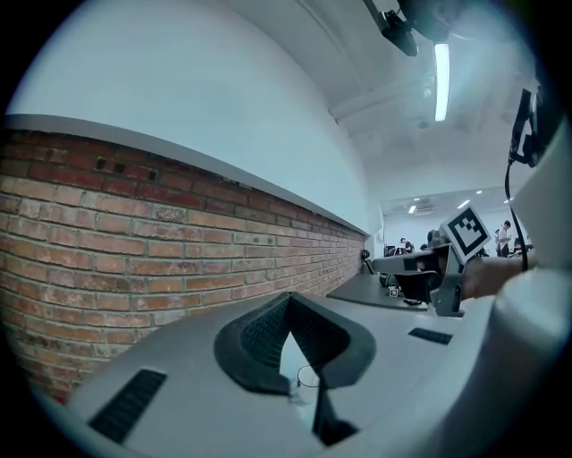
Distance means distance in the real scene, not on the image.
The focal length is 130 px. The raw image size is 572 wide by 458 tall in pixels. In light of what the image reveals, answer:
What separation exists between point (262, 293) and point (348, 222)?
3.404ft

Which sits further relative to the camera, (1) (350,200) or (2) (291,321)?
(1) (350,200)

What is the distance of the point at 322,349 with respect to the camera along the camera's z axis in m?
0.067

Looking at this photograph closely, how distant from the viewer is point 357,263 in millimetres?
1908

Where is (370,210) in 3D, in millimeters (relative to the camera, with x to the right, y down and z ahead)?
(1713, -344, 2456)

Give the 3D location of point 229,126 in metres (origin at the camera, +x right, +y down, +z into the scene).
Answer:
(-0.196, -0.353, 0.385)

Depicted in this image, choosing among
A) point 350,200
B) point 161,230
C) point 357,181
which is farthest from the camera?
point 357,181

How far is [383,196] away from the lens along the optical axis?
2.321m

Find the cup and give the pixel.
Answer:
(308, 380)

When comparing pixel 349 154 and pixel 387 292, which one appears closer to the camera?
pixel 387 292

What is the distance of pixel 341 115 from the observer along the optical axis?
1325mm

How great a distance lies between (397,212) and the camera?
18.261 feet

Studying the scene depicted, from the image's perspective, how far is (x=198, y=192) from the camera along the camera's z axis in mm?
432

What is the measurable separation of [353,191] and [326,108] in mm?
1049

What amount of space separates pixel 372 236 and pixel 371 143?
1.802 m

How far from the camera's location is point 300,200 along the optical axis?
0.722 m

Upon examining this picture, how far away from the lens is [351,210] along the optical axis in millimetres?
1351

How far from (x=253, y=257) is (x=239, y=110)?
620 millimetres
